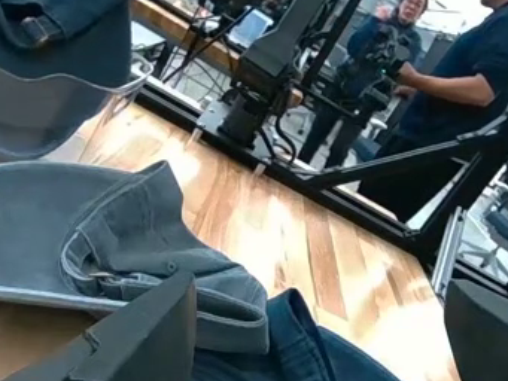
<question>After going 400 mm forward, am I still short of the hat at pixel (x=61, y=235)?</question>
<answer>No.</answer>
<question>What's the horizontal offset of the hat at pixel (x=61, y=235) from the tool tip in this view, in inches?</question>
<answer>6.9 in to the left.</answer>
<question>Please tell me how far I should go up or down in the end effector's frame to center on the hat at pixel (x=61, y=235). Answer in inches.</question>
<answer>2.7 in down.</answer>
